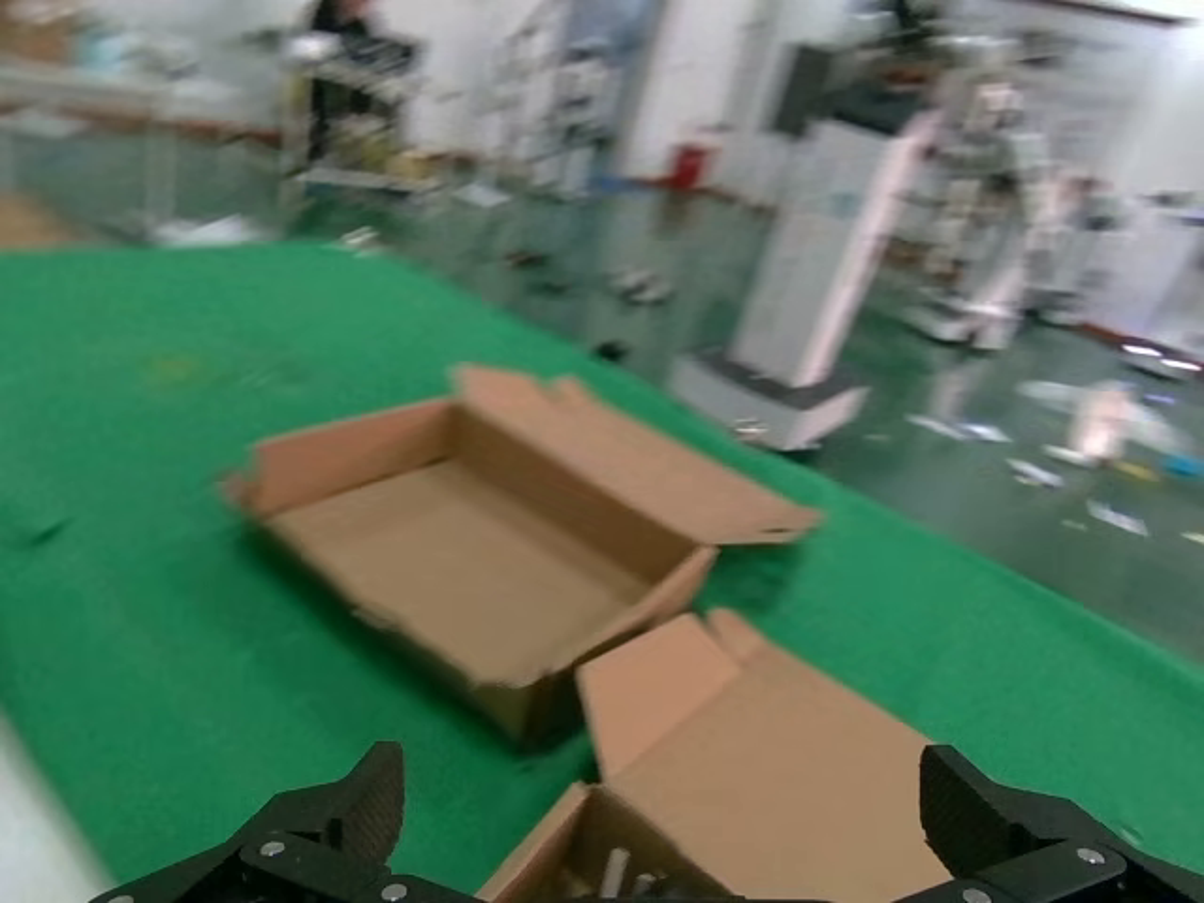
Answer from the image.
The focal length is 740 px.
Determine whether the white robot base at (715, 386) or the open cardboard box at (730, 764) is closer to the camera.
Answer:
The open cardboard box is nearer.
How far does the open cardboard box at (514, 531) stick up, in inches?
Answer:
I'd say 2.1in.
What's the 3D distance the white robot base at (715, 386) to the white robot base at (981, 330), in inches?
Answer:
My estimate is 136.7in.
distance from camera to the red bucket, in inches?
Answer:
About 245.4in from the camera.
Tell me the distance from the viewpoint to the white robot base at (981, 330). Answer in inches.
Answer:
Somewhere near 200.8in.
